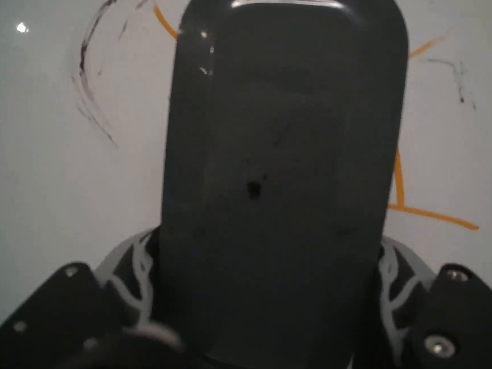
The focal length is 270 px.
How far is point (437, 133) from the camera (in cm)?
9.4
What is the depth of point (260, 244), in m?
0.085
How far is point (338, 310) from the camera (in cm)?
8.4
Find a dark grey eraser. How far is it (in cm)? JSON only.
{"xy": [283, 166], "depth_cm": 8.3}
